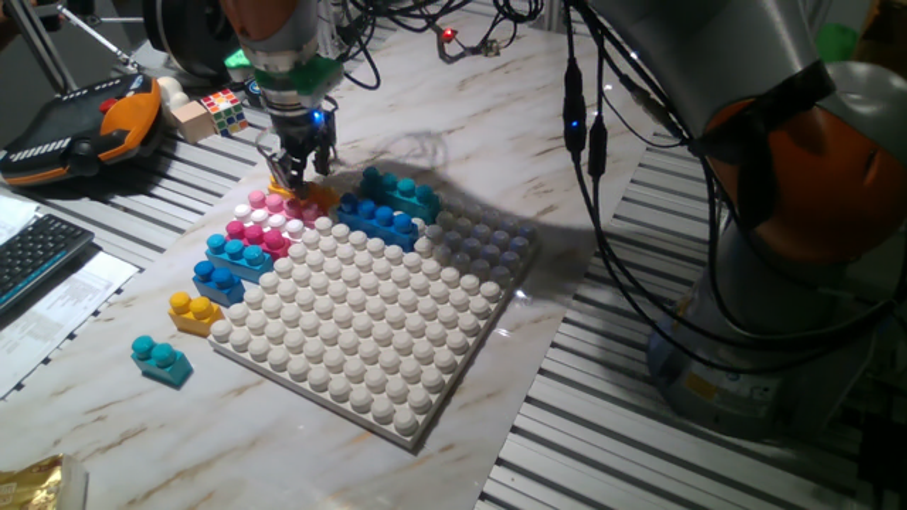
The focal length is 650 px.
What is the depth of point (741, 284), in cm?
66.0
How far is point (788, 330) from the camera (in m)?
0.636
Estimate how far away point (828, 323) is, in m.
0.633
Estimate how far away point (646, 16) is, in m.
0.500
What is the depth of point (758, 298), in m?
0.649
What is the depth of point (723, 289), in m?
0.672
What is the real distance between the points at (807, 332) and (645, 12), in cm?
35.4
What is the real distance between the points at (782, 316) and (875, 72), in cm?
23.5
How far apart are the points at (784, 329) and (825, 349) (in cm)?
4.8
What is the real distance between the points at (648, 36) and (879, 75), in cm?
19.6
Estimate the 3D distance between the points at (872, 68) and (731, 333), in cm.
27.4
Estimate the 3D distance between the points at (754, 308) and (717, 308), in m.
0.038
